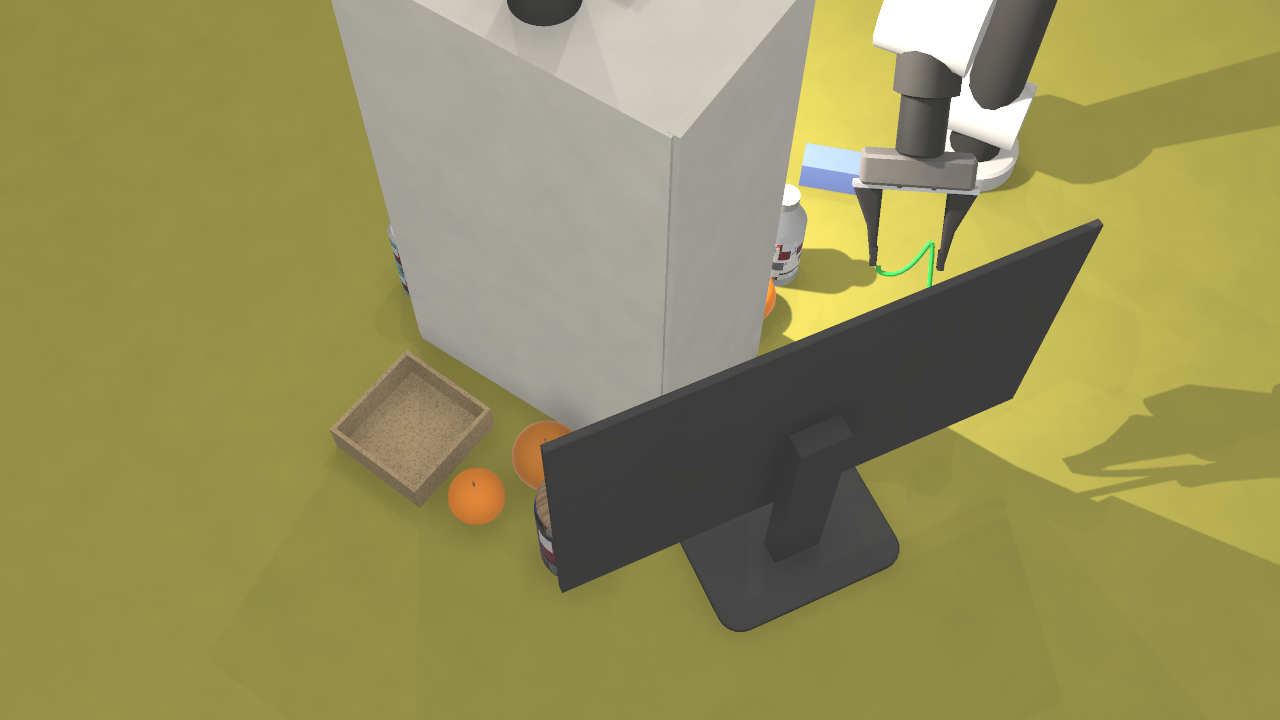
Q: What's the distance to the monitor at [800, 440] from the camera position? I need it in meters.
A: Around 1.27 meters.
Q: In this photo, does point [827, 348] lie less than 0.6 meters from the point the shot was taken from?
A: no
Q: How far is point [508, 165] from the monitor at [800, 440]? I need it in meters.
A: approx 0.37 meters
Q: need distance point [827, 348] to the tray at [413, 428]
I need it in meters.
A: Approximately 0.61 meters.
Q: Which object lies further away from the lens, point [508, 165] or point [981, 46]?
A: Point [981, 46] is deeper.
